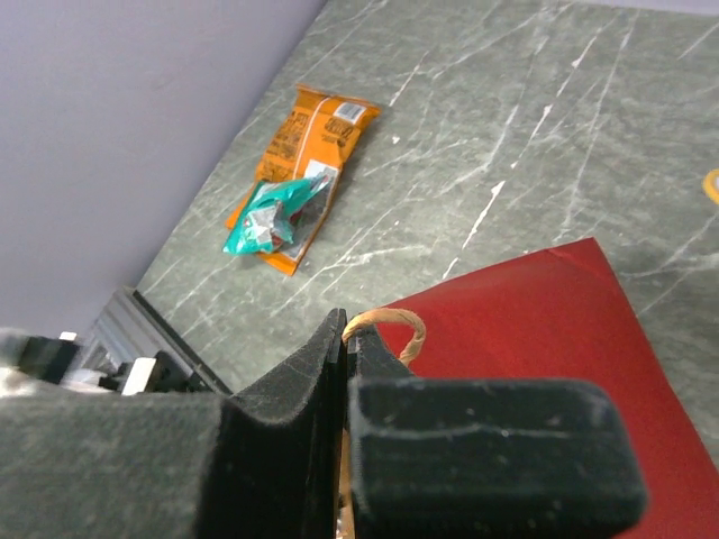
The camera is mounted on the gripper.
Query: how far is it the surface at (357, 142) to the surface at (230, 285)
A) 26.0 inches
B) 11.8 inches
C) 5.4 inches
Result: B
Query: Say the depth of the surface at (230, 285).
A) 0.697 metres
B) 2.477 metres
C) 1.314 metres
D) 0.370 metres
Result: A
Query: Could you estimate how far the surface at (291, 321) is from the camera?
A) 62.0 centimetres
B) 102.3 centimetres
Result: A
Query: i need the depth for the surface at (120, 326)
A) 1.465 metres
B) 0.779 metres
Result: B
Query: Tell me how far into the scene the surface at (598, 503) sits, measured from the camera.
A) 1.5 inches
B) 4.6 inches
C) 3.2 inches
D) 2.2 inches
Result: A
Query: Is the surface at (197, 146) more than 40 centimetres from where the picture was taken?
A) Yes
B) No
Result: A
